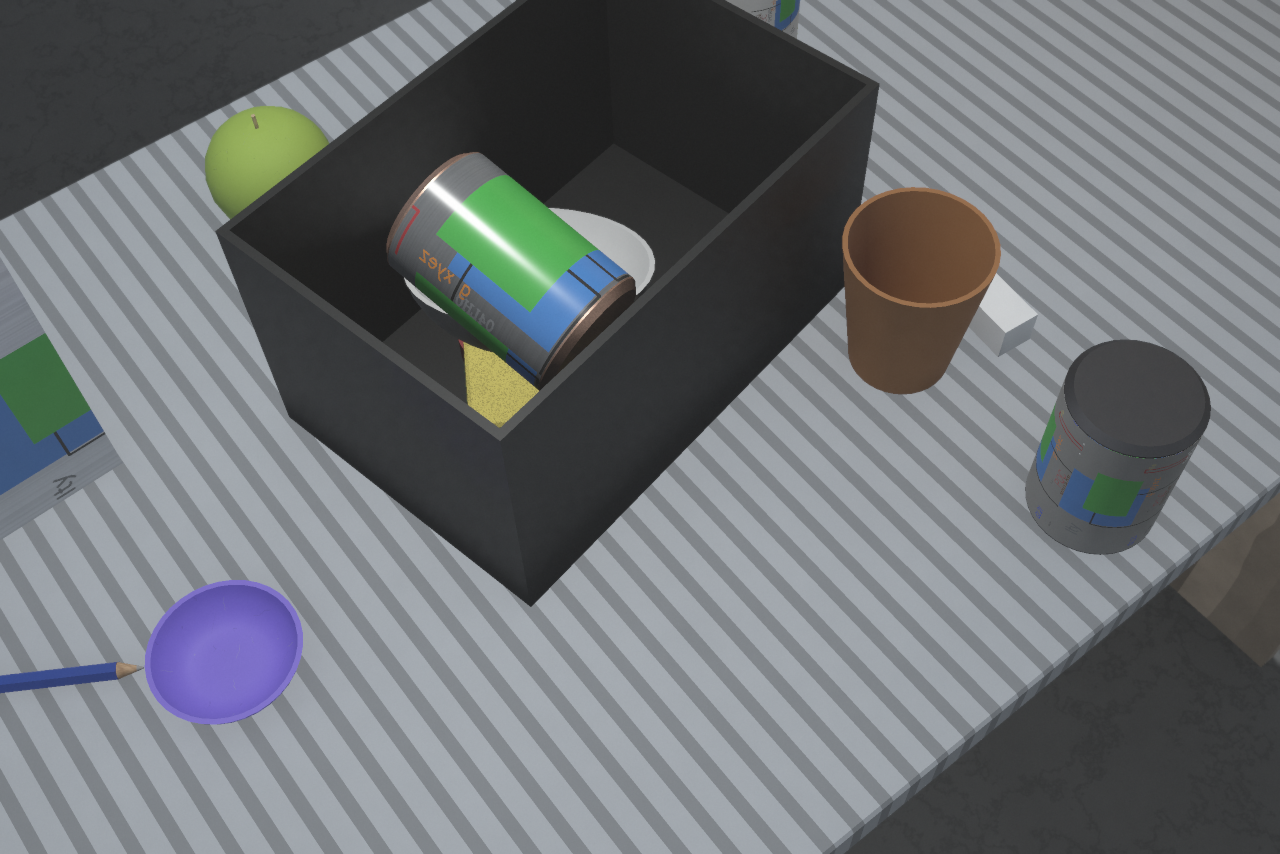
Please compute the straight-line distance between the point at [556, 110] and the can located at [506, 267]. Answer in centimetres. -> 25.1
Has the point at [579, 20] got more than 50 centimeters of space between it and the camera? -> yes
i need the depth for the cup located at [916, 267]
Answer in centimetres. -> 88.2
